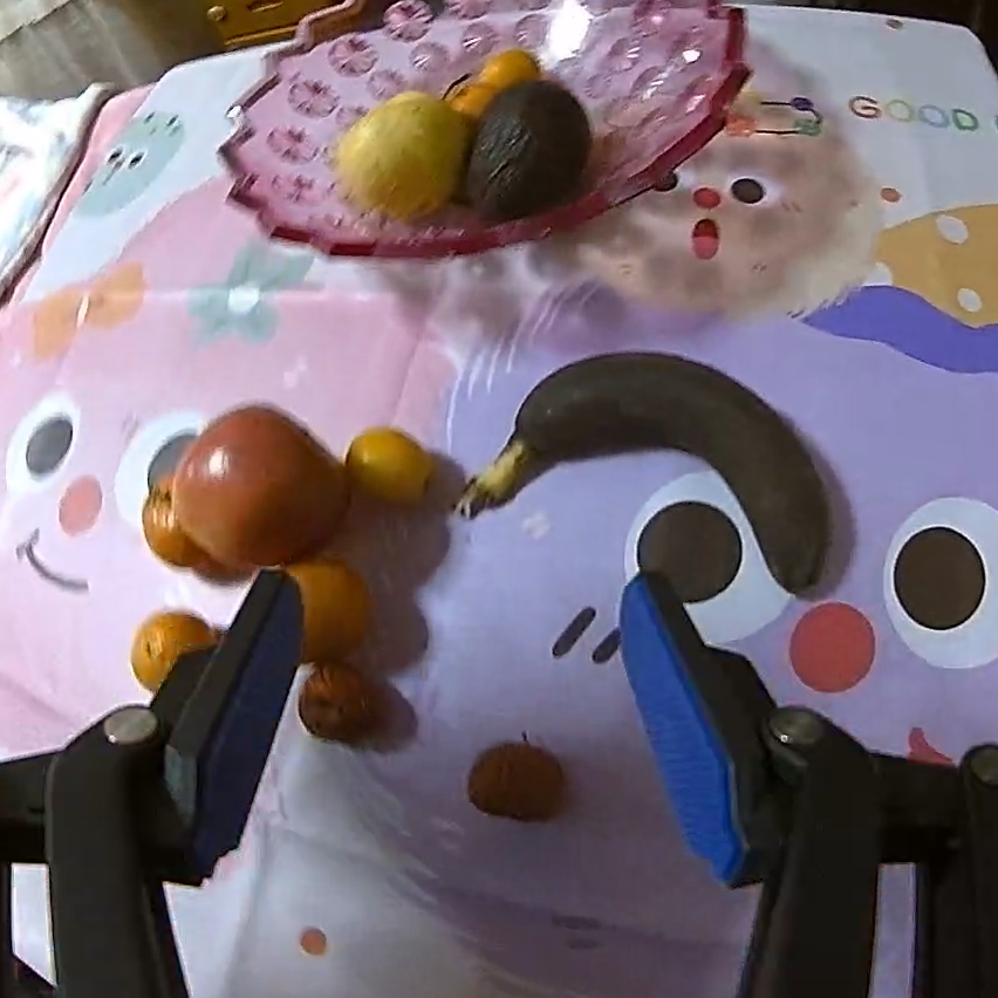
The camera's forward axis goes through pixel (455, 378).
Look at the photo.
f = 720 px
From the gripper camera's point of view, where exactly is the blackened banana? Please answer with x, y, z in centimetres using the axes x right, y down, z forward.
(5.6, 0.2, 26.5)
Roughly where is the avocado relative to the camera, in centimetres? Use x right, y down, z forward for the axes and give x, y, z.
(3.3, -11.7, 30.9)
